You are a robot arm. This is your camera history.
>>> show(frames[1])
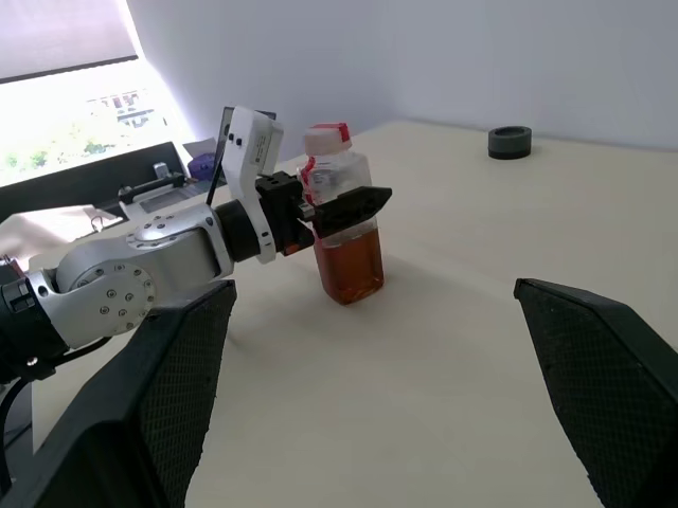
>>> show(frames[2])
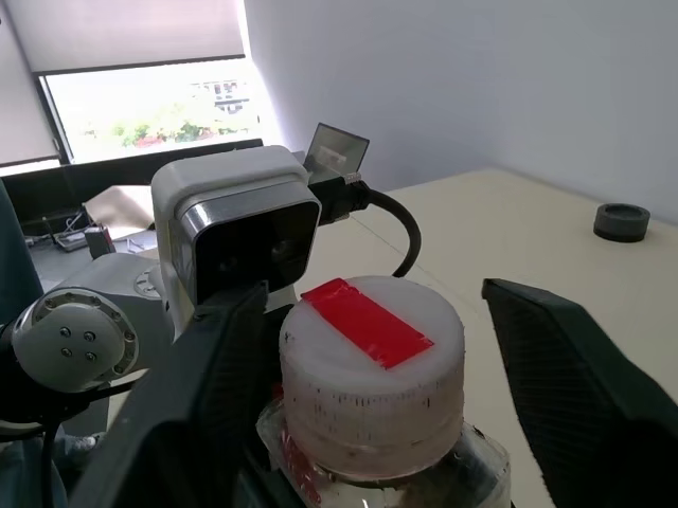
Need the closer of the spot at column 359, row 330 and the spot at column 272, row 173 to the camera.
The spot at column 359, row 330, it seems.
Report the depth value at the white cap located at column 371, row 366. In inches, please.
Estimated at 3.1 inches.
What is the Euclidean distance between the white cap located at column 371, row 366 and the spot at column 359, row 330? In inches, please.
The distance is about 0.5 inches.
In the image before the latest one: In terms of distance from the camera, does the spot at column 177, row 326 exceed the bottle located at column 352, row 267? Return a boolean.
false
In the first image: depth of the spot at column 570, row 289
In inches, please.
The spot at column 570, row 289 sits about 3.4 inches away.
